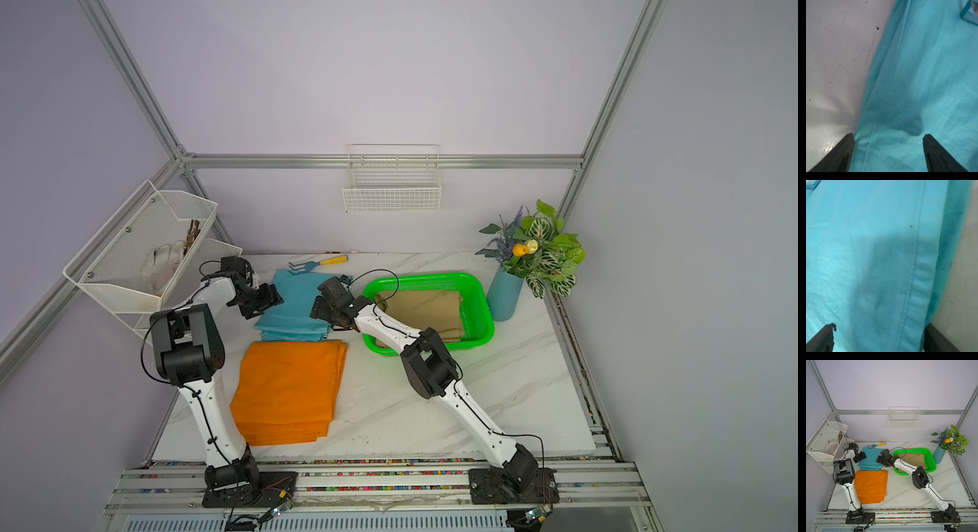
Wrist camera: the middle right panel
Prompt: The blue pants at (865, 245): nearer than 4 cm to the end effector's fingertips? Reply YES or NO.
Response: NO

